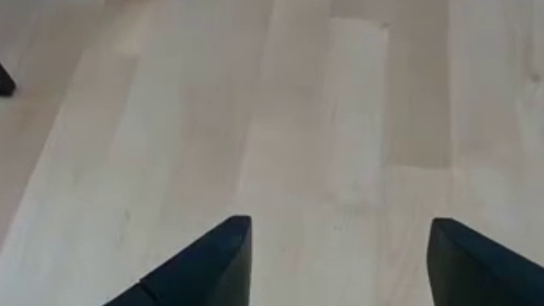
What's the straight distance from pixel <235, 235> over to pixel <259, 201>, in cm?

26.8

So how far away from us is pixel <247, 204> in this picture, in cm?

36.3

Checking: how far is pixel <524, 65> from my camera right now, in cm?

40.8

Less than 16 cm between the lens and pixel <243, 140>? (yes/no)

no

